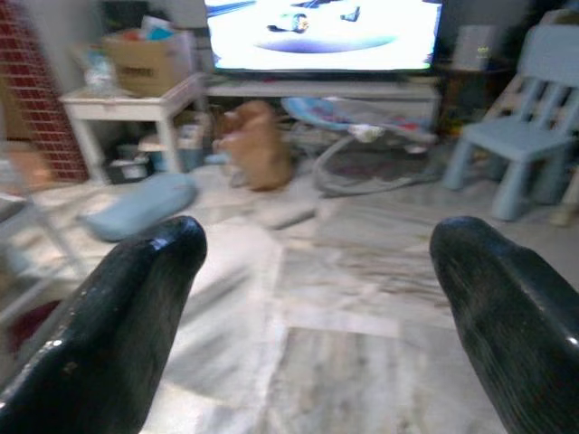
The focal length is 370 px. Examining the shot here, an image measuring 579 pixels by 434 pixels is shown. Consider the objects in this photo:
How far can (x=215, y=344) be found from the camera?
95.6 cm

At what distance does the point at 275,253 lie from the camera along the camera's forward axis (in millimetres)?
1244

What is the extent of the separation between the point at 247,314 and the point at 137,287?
39.72 inches

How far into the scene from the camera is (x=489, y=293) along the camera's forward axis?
0.074 meters

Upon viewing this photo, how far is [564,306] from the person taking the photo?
0.062 m

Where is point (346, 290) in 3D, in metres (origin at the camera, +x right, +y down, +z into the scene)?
(0.170, 0.233, 1.091)

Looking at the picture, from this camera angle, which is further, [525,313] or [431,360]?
[431,360]

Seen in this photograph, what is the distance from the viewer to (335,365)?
2.937 ft

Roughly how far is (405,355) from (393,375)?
0.067 meters

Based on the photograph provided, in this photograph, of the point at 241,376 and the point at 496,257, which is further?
the point at 241,376

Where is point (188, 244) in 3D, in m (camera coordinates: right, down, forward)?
(-0.025, 0.008, 0.090)

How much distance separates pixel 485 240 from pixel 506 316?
19 millimetres

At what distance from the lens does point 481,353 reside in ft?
0.257

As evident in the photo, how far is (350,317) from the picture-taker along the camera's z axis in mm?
1009

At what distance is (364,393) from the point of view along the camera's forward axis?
2.755ft

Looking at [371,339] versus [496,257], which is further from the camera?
[371,339]

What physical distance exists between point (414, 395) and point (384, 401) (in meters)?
0.072

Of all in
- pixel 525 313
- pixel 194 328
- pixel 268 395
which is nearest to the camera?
pixel 525 313

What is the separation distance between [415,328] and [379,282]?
18.2 cm

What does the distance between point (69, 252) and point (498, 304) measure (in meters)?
1.107

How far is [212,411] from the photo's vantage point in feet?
2.673

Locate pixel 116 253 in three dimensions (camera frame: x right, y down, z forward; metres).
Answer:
(-0.038, 0.009, 0.079)

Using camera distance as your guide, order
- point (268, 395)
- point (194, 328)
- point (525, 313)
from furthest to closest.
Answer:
point (194, 328), point (268, 395), point (525, 313)
